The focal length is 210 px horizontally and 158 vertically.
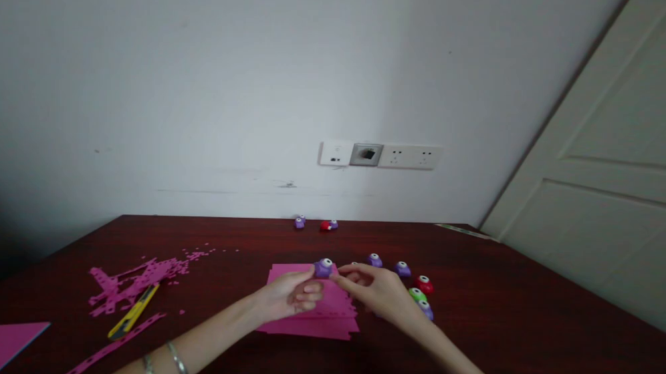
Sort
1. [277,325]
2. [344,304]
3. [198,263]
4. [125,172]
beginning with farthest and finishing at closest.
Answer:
[125,172] → [198,263] → [344,304] → [277,325]

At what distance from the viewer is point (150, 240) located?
468 mm

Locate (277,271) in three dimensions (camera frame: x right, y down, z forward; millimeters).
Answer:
(-126, 249, 444)

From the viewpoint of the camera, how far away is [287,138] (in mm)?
582

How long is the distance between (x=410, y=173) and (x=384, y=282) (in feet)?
1.57

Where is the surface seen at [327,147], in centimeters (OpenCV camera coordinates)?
(-2.0, -14.9, 60.0)

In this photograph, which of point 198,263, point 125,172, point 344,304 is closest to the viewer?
point 344,304

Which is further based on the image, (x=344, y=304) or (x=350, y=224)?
(x=350, y=224)

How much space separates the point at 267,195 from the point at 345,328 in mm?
461

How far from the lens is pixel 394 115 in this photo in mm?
621

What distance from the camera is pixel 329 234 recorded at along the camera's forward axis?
2.114 feet

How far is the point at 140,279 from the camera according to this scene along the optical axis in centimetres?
34.5

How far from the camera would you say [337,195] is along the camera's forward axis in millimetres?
678

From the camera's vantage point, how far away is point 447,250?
635 mm

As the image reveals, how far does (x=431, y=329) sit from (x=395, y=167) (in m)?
0.50

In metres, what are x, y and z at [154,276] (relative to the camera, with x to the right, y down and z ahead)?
(-0.377, 0.253, 0.361)

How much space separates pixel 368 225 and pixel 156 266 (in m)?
0.61

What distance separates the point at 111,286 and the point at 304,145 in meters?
0.61

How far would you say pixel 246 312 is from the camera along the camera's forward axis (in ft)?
0.87

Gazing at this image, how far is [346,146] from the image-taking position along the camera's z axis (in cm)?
61.4

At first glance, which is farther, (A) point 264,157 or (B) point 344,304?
(A) point 264,157

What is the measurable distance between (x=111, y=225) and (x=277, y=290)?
0.65 m
